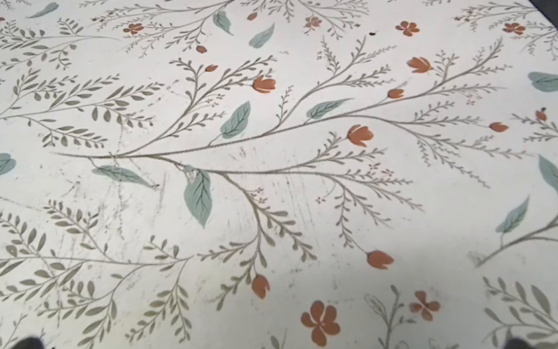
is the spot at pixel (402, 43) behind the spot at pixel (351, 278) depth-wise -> Yep
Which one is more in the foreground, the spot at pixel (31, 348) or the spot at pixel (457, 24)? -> The nearer one is the spot at pixel (31, 348).
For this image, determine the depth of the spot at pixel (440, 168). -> Approximately 25.0 centimetres.
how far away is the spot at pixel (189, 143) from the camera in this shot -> I'd say 27.2 centimetres.
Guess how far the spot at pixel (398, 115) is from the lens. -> I'd estimate 27.5 centimetres.
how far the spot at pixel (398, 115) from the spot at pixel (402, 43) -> Somewhere around 6.8 centimetres.
